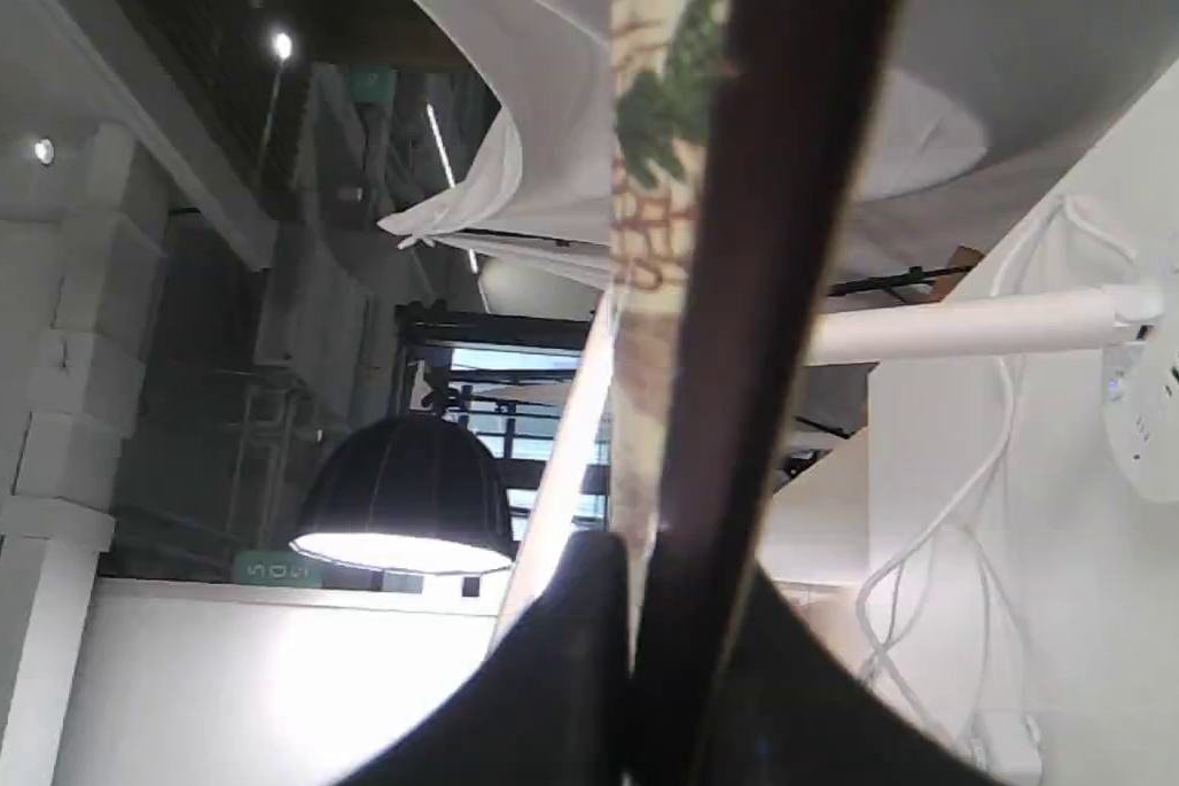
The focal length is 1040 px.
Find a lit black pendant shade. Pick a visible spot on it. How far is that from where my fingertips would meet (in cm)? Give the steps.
Where the fingertips would meet: at (657, 611), depth ≈ 12.1 cm
Lit black pendant shade: at (404, 495), depth ≈ 355.7 cm
Ahead = object depth − fingertip depth = 355.7 − 12.1 = 343.6 cm
Right of the fingertips ≈ -85.9 cm
Down from the fingertips ≈ 44.3 cm
Total distance = √(ahead² + right² + down²) = √(343.6² + (-85.9)² + 44.3²) = 356.9 cm
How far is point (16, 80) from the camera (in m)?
4.103
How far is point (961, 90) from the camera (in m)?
1.901
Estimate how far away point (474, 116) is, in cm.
641.0
